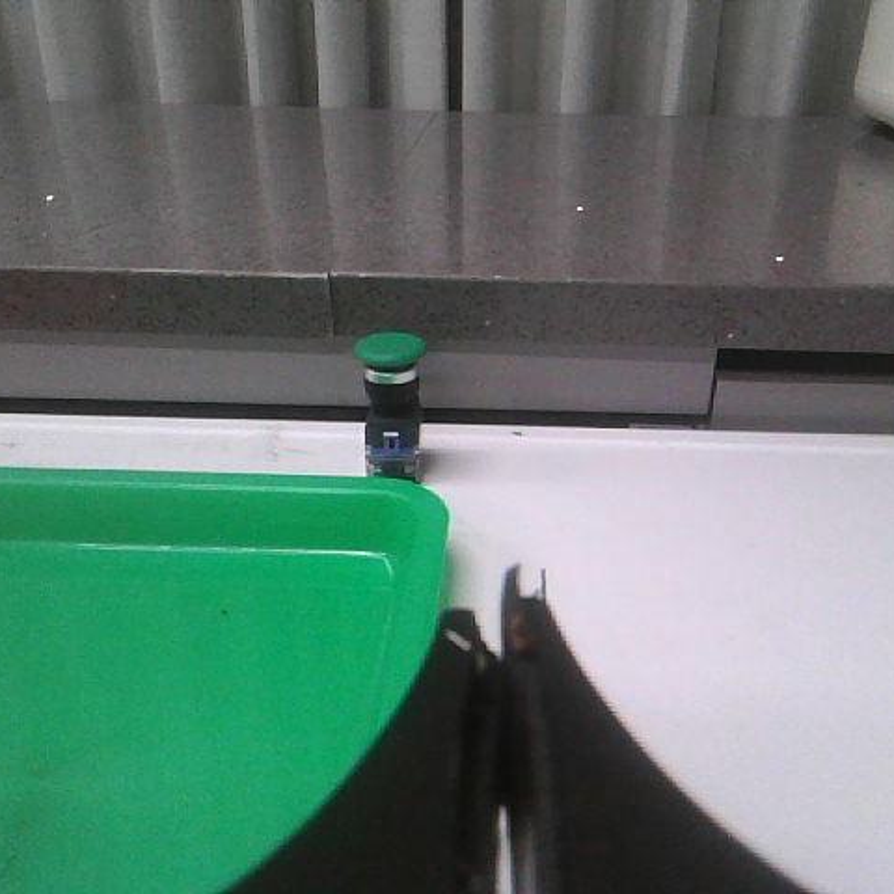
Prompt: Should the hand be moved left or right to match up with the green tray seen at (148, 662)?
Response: left

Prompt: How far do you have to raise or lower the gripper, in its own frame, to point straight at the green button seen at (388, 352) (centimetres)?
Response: down: 6.0 centimetres

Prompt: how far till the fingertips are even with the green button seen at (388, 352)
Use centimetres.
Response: approx. 35.7 centimetres

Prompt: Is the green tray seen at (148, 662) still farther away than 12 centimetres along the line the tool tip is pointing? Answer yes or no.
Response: yes

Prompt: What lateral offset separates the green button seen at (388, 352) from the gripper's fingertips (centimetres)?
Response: left: 5.3 centimetres

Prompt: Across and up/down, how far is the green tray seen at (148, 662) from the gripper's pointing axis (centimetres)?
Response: left: 13.7 centimetres, down: 14.7 centimetres

